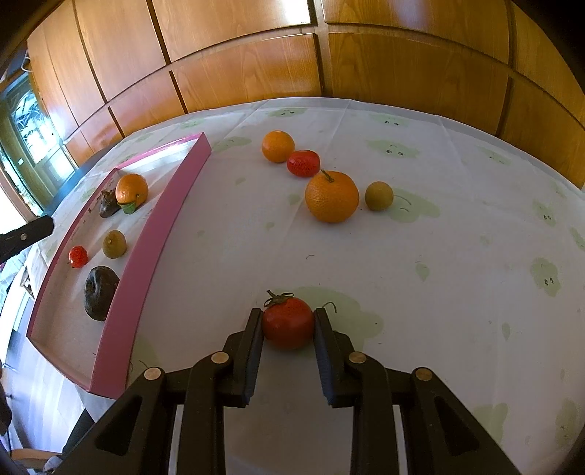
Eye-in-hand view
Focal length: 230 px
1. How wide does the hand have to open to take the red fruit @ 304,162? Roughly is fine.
3 cm
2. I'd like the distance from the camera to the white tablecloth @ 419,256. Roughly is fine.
14 cm
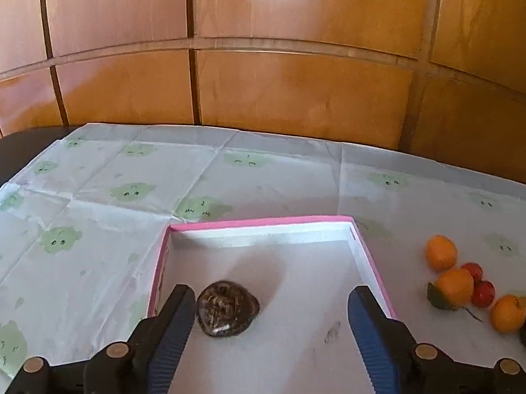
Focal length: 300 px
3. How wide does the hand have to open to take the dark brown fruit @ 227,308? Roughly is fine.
5 cm
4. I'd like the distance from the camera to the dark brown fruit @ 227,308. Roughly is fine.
22 cm
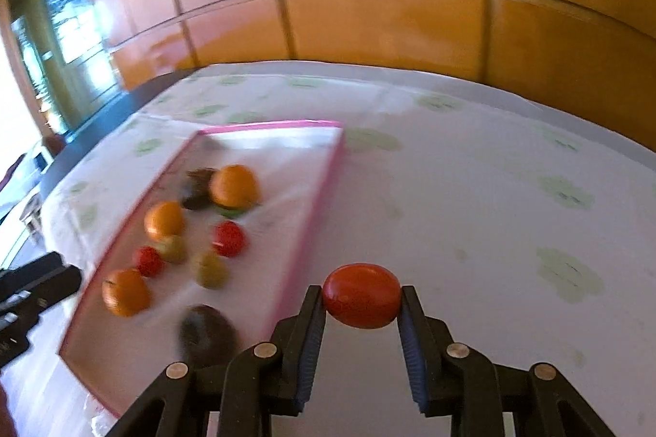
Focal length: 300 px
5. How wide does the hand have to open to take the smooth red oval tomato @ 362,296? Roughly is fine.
3 cm
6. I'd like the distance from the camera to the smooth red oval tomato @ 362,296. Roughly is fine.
11 cm
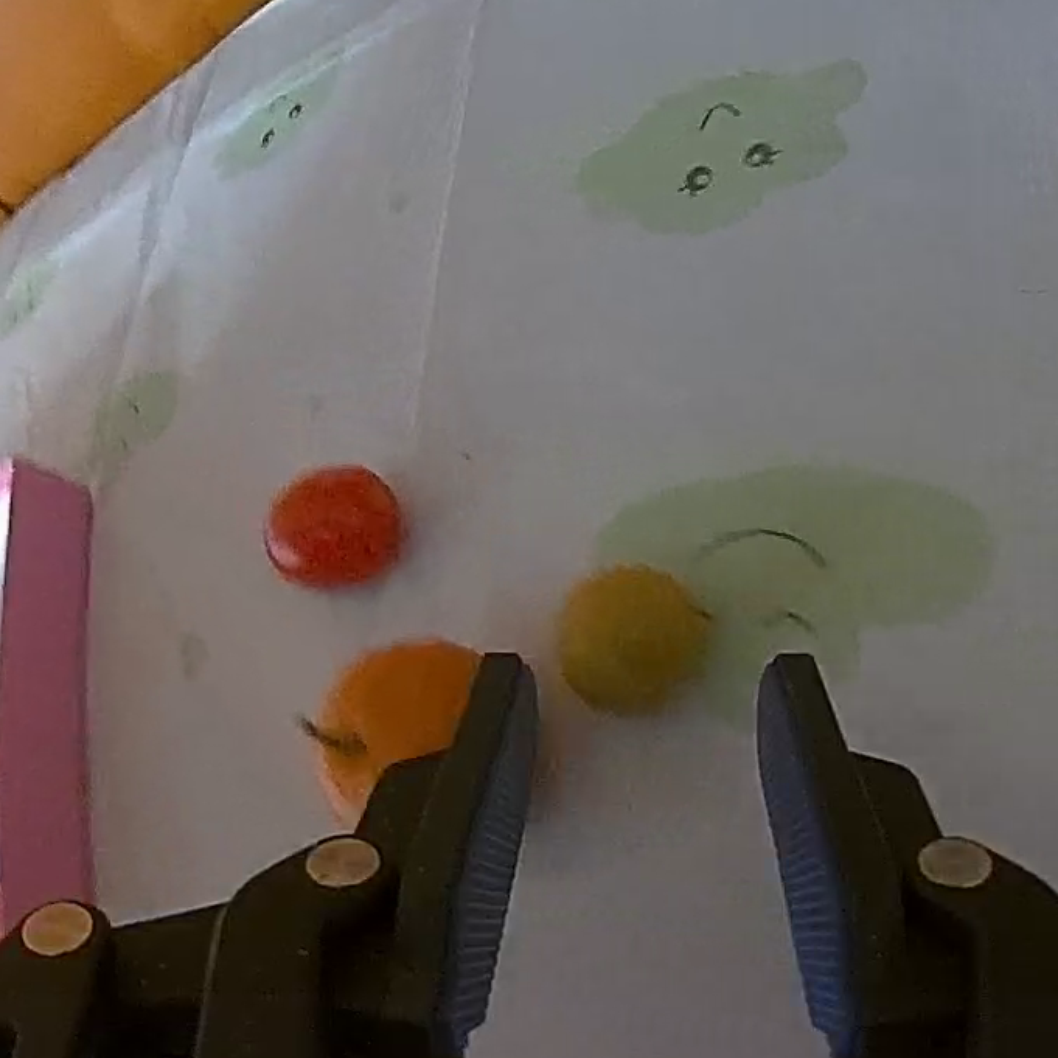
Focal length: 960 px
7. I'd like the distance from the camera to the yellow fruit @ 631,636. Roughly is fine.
15 cm
